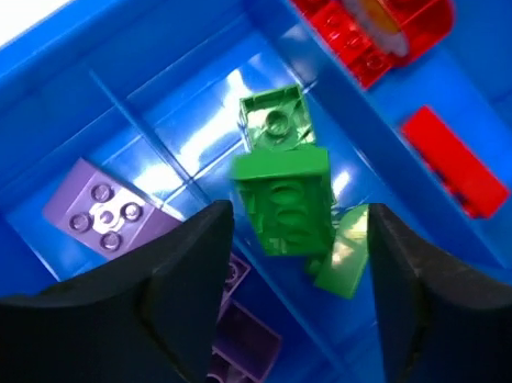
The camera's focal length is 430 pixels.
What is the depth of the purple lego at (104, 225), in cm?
19.3
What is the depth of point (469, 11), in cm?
21.9
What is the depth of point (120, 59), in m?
0.18
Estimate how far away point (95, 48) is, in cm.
16.3
